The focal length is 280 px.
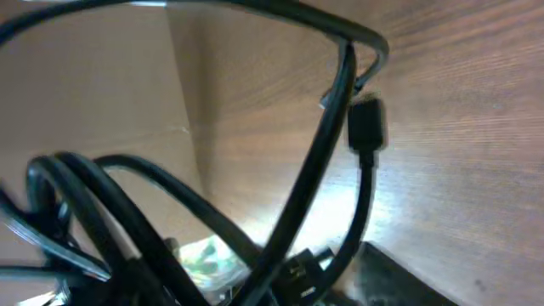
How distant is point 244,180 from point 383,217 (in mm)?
385

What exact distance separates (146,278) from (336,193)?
342mm

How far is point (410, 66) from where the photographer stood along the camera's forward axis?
26.1 centimetres

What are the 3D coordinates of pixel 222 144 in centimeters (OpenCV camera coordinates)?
(-12.5, -2.0, 73.2)

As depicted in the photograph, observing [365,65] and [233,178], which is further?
[233,178]

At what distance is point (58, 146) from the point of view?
77.7 centimetres

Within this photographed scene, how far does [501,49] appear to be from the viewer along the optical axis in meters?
0.201

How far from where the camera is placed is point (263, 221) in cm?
61.5

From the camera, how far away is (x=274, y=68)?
455 mm

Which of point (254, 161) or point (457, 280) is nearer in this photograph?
point (457, 280)

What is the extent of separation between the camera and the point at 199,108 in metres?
0.836

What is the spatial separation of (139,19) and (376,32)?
0.862 meters

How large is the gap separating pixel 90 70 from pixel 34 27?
164 millimetres

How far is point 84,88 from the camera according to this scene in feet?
2.656

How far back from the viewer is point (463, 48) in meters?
0.221

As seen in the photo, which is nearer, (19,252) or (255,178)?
(255,178)

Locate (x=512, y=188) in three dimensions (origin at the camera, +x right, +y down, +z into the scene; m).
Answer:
(0.189, 0.028, 0.213)

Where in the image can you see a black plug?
[367,123]
